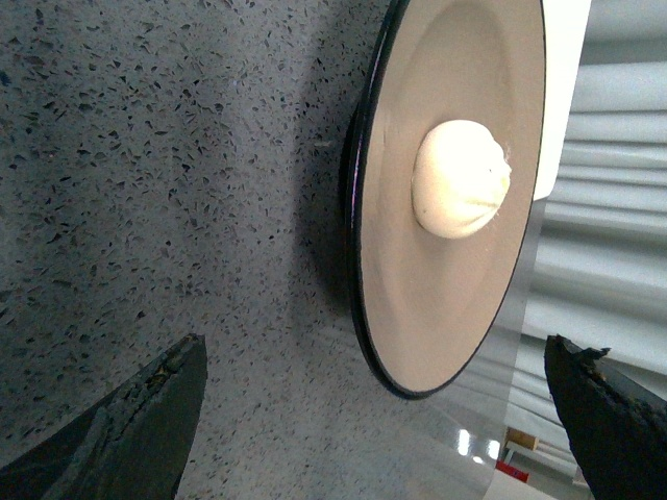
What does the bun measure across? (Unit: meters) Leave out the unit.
0.045
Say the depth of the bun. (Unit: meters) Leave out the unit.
0.186
